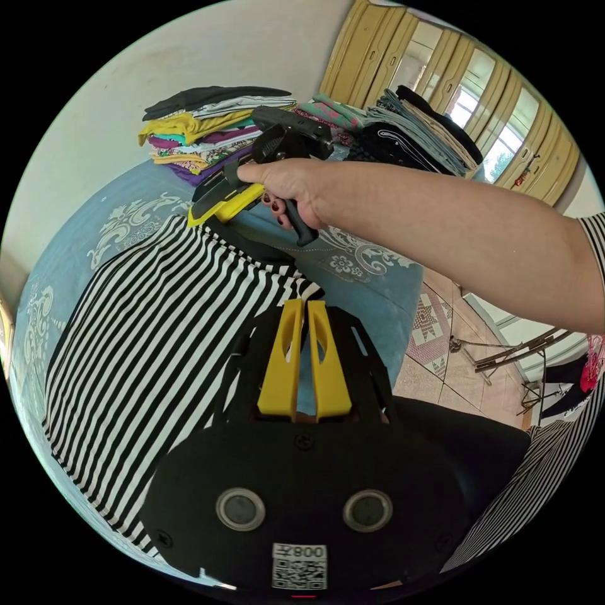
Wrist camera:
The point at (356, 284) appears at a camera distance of 33.1 centimeters.
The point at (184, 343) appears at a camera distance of 21.4 centimeters.
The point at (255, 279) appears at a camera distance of 26.7 centimeters.
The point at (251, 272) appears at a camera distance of 27.0 centimeters.
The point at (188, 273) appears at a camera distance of 26.0 centimeters.
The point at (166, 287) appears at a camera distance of 24.2 centimeters.
